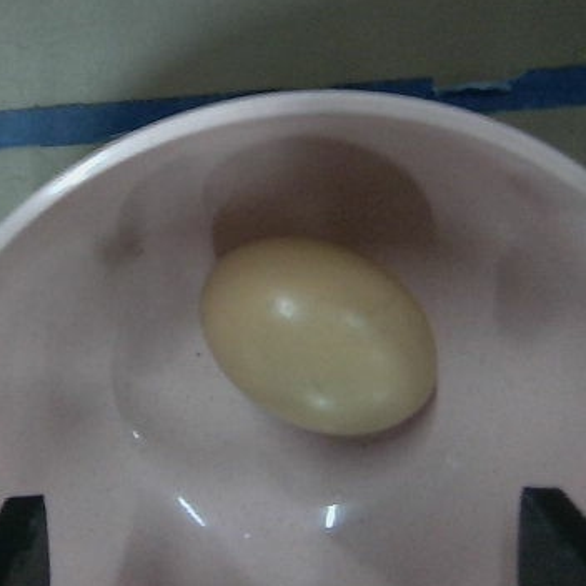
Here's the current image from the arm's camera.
Which border of the image, left or right, is nearer to the pink bowl @ x=67, y=382? Answer in JSON. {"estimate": "left"}
If you ran np.fliplr on the photo, which side would the pink bowl @ x=67, y=382 appear on, right or left? Answer in JSON. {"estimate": "right"}
